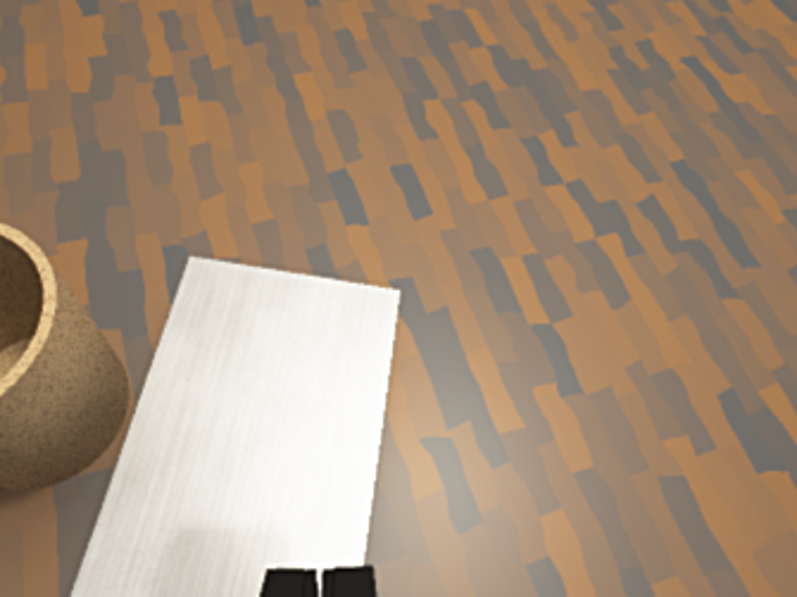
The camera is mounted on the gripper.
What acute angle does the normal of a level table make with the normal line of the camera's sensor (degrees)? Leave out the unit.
28
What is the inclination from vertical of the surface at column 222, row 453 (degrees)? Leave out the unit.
90
